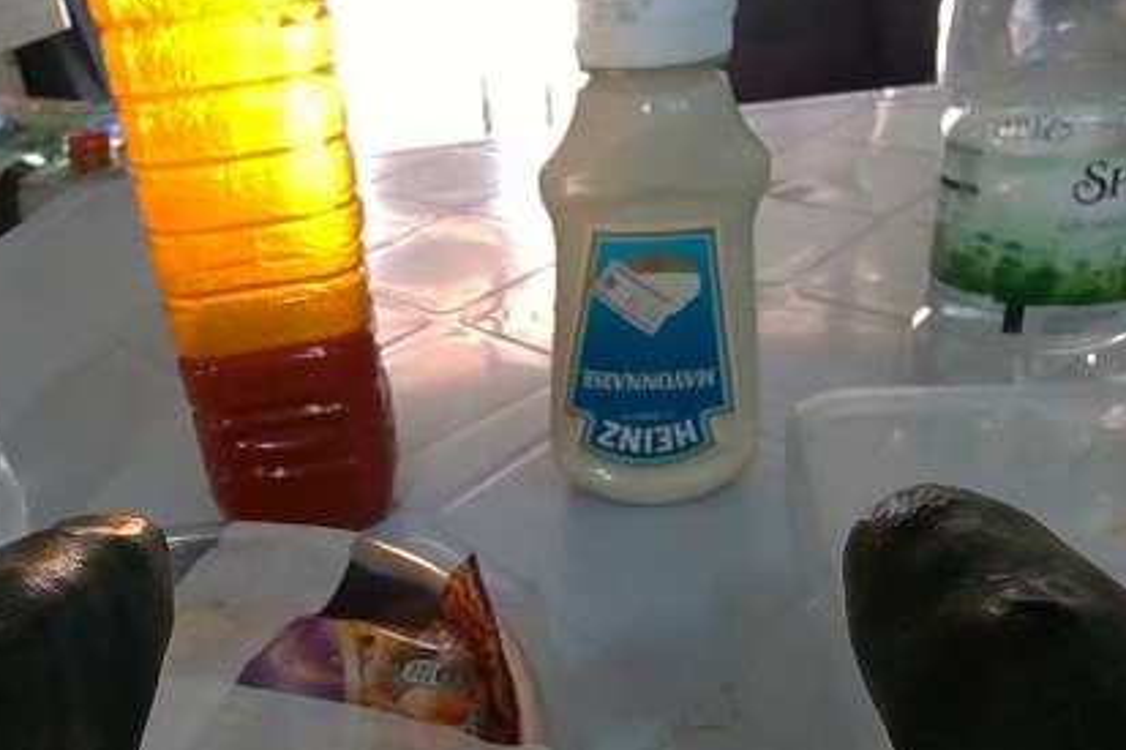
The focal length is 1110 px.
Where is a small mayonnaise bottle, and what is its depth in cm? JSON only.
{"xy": [658, 235], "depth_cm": 28.7}
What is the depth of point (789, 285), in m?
0.475
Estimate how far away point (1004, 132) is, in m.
0.282
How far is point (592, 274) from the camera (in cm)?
29.6
